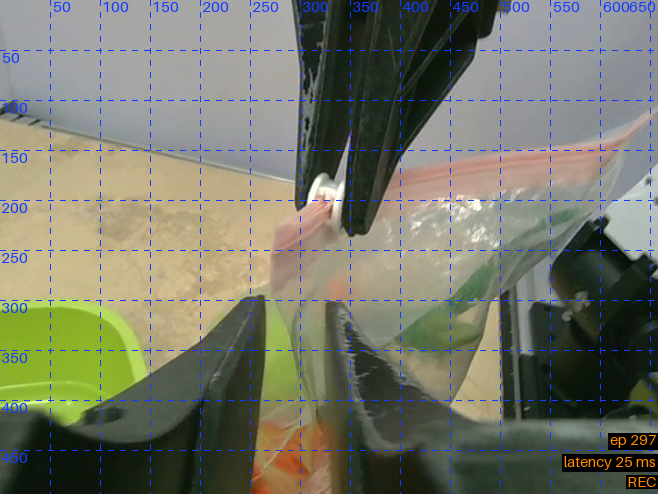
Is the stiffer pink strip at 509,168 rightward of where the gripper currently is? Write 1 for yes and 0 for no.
1

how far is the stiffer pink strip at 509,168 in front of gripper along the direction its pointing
About 2.1 inches.

